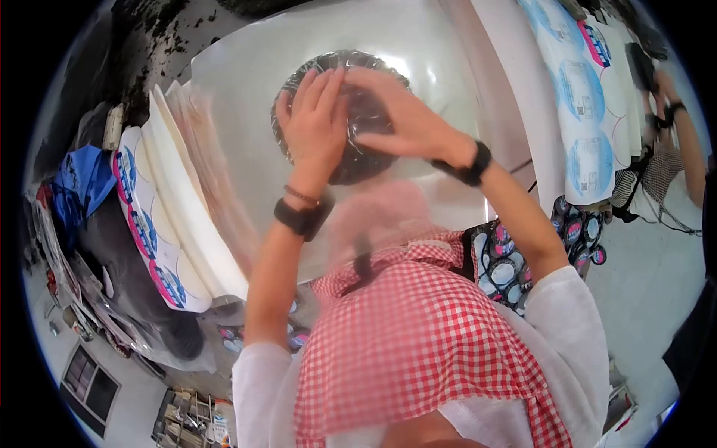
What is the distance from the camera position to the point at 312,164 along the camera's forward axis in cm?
26.8

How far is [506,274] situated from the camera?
4.014 feet

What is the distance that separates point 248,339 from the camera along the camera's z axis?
250mm

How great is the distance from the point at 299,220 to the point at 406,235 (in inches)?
7.90

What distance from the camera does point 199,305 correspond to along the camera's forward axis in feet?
1.31

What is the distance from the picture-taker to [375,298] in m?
0.23

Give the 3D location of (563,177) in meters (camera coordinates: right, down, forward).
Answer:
(0.446, -0.114, 0.380)

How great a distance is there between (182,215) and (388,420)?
48.7cm

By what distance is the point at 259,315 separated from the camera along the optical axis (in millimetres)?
257

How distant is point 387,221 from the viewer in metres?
0.45

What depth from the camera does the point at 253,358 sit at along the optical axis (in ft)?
0.68

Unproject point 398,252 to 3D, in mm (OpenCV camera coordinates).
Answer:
(46, 40, 359)

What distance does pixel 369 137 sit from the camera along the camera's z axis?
0.835 ft

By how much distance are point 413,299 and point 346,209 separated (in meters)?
0.33

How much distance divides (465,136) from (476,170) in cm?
4.4

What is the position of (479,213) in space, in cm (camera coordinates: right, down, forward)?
(22.6, -2.8, 43.4)
